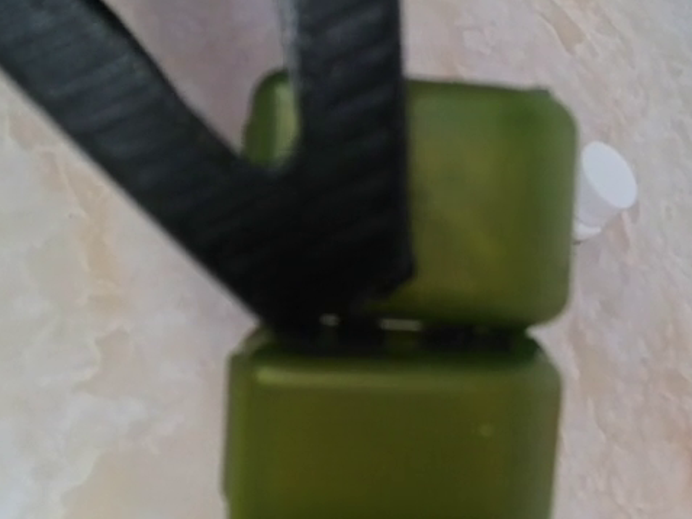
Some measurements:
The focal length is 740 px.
Q: Based on this photo, what's the distance between the spot at pixel (663,99) and the spot at pixel (298,509), in cm?
A: 42.2 cm
Q: Is the spot at pixel (200,379) farther from the camera than the spot at pixel (550,267)? True or false?
A: True
Q: How far does the spot at pixel (221,90) lie from the point of view of this shot, in cm?
A: 27.3 cm
